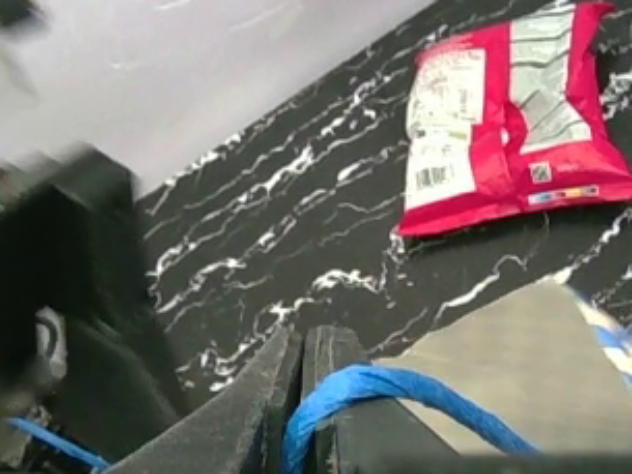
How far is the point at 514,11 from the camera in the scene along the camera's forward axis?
836 millimetres

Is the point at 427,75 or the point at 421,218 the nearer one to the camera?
the point at 421,218

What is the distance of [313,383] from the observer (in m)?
0.117

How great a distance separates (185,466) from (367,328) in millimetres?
575

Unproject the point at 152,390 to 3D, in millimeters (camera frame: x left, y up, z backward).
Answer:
(48, -46, -243)

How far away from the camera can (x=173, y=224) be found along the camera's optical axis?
0.826 meters

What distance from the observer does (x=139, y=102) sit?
33.28 inches

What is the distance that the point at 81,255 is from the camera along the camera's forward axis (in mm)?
226

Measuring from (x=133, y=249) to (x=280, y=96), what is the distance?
26.42 inches

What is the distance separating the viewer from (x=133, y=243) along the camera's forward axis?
0.763 feet

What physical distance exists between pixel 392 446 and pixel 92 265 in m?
0.154

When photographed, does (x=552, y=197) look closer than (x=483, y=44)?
Yes

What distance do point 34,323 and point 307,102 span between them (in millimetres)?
658

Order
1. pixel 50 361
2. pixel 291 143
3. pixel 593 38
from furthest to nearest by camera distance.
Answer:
pixel 291 143
pixel 593 38
pixel 50 361

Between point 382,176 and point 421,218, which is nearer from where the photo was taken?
point 421,218

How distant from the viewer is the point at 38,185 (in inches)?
8.52

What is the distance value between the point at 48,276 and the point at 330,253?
49.7 centimetres

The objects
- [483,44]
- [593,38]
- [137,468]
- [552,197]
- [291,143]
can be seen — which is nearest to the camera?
[137,468]

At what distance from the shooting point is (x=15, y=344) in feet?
0.763

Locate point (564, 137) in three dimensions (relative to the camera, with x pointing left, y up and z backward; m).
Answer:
(-0.198, 0.079, -0.642)

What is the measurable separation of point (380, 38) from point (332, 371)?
81.1cm

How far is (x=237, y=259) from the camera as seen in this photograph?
2.494 feet

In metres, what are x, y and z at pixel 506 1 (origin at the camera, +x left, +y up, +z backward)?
(-0.201, 0.249, -0.854)
